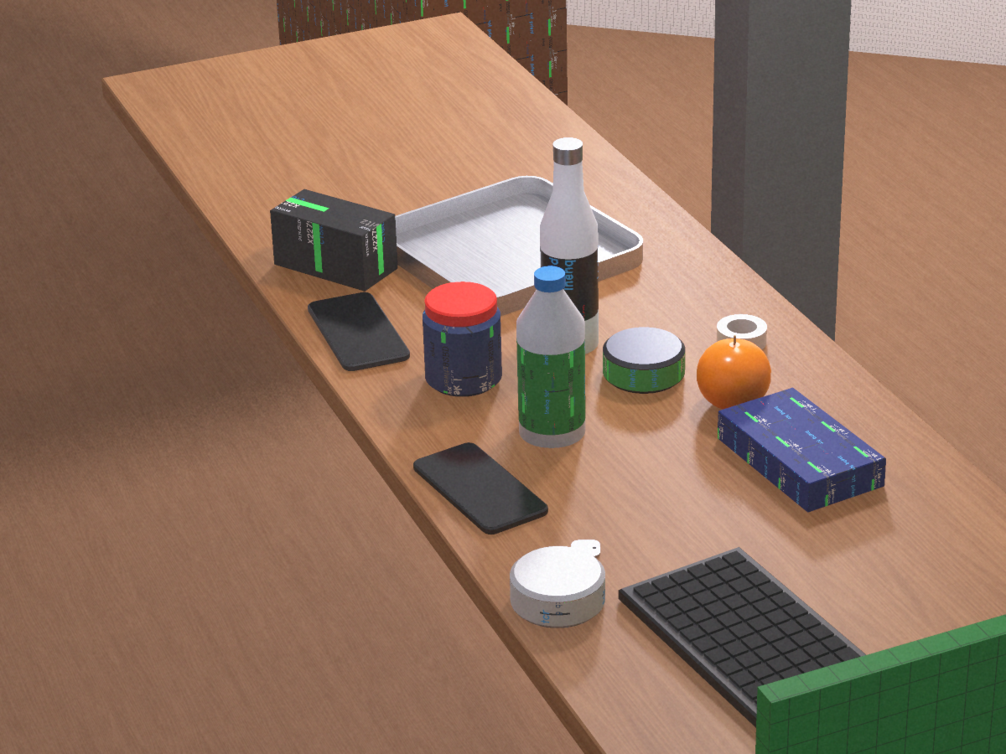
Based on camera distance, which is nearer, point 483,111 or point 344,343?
point 344,343

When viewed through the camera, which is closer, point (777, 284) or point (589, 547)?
point (589, 547)

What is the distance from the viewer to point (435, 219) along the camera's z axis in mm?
2890

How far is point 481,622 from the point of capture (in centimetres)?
361.4

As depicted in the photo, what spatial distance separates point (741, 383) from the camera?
247.1cm

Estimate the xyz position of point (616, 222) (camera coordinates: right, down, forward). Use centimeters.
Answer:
(12.9, -17.5, 283.0)

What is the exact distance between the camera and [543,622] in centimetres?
219.4

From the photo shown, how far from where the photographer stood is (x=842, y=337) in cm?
431.2

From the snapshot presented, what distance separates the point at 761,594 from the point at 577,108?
305.8cm

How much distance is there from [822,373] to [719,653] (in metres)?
0.522

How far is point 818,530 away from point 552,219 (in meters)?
0.451

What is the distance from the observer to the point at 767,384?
2.490 m

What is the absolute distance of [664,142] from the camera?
197.59 inches

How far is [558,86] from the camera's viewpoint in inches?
166.08

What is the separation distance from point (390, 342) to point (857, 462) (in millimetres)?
543

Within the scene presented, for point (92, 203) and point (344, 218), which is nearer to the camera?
point (344, 218)

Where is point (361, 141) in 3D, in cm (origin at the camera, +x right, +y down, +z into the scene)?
(-17.5, -29.3, 309.3)

